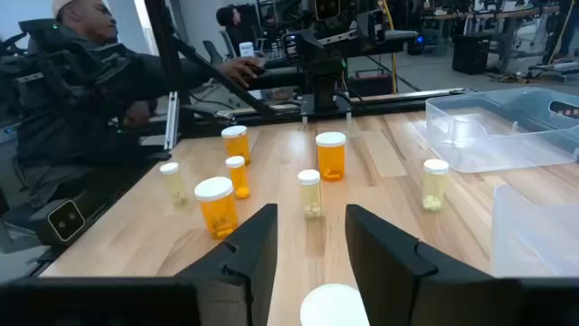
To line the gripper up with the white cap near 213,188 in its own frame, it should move 10 centimetres to the left and 9 centimetres down.
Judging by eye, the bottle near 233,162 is 41 centimetres from the camera.
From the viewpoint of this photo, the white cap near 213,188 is 34 centimetres away.
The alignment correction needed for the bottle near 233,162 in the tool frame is 9 centimetres to the left and 8 centimetres down.
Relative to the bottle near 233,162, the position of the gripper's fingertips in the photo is lower.
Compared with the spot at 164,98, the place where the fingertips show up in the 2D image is lower.
